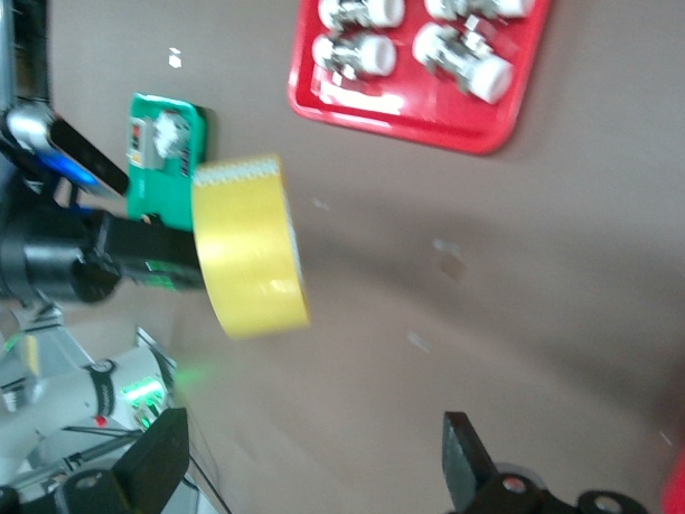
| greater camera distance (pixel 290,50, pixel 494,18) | pixel 290,50 |
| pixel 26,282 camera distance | 32 centimetres |
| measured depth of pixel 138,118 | 92 centimetres |
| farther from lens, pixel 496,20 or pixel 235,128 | pixel 235,128 |
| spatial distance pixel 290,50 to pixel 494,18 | 32 centimetres |
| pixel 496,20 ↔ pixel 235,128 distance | 46 centimetres |
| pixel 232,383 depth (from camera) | 85 centimetres |
